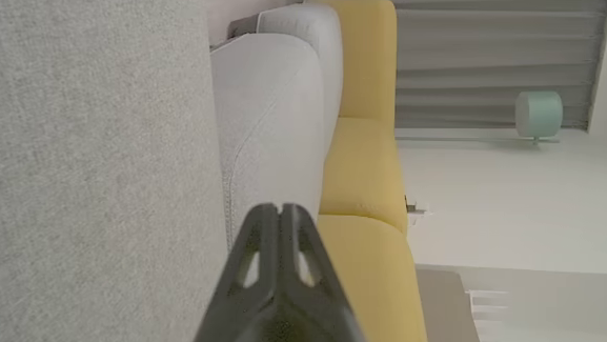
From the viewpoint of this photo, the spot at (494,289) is 2.066 m away.
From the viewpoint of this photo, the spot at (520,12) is 3.545 m away.
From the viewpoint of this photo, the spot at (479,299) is 2.018 m away.
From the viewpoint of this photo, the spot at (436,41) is 3.665 m away.
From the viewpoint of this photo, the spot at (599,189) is 2.798 m away.
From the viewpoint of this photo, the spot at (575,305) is 2.084 m away.
